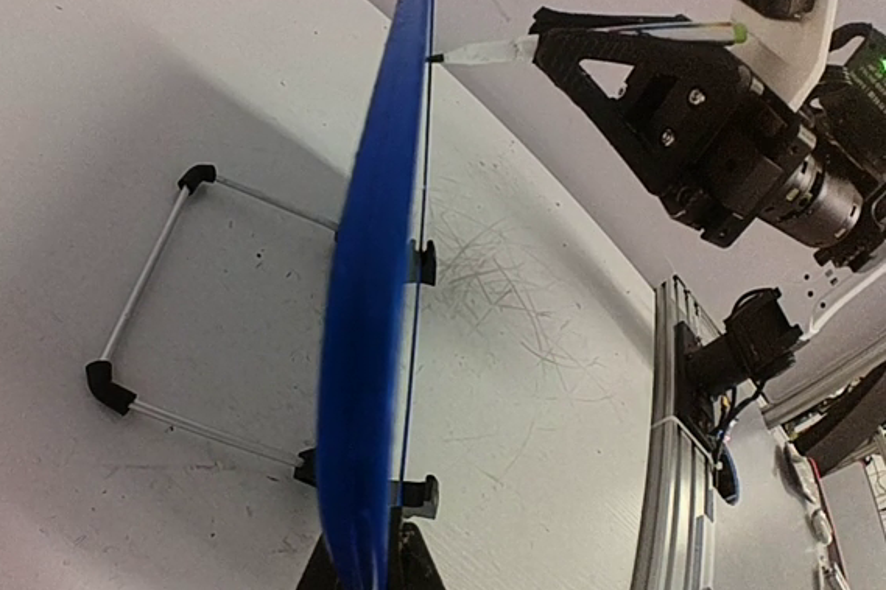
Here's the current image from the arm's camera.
<question>To aim at the blue strip at pixel column 362, row 344, must I shift up or down in what my camera sees?</question>
<answer>up</answer>
<question>Estimate the camera's range to the blue strip at pixel column 362, row 344. Answer in millimetres. Digits only.</question>
<answer>51</answer>
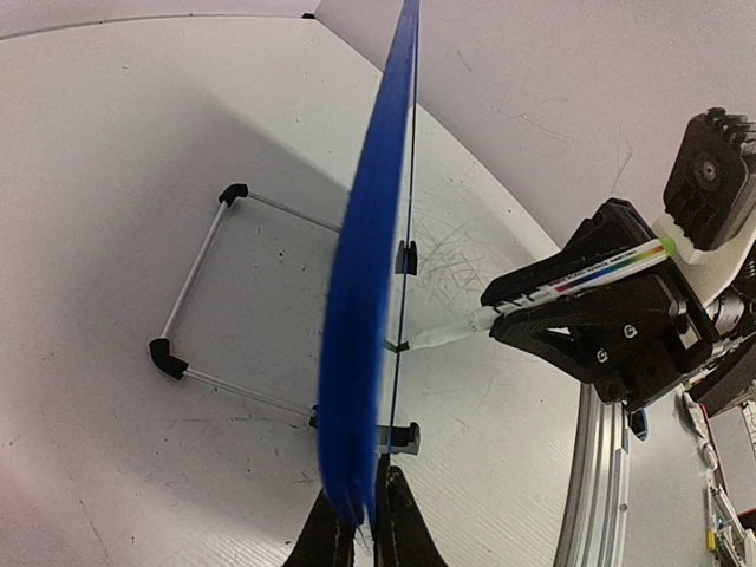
<question>To aim at the marker at pixel column 652, row 253, must I shift up or down in what my camera sees?</question>
<answer>up</answer>
<question>Estimate the camera's range to the marker at pixel column 652, row 253. Answer in millimetres. Digits only.</question>
<answer>145</answer>
